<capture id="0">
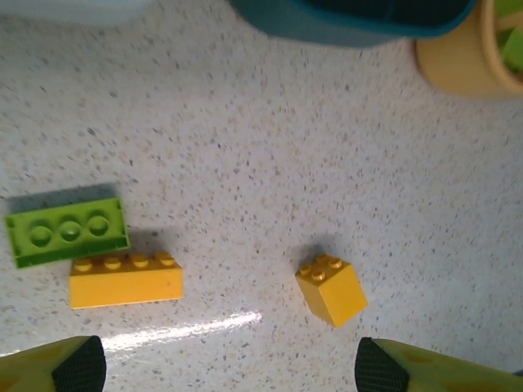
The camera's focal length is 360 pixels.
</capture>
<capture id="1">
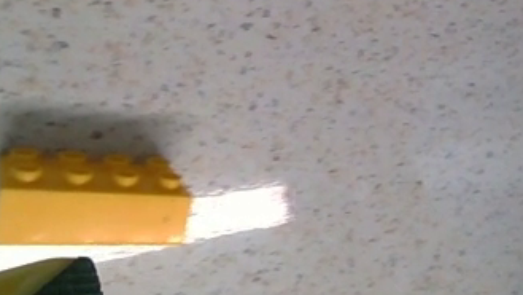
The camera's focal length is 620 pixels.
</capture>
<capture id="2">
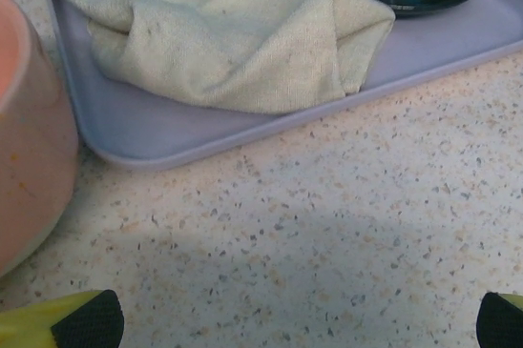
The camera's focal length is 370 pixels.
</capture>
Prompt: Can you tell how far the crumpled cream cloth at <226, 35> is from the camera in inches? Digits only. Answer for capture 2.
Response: 7.9

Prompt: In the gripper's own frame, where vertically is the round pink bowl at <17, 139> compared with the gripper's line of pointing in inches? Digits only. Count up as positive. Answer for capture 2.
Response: 1.3

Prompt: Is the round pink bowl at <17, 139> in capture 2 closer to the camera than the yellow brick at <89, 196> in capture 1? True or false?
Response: True.

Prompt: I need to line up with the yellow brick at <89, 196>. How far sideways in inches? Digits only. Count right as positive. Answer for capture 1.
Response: -3.3

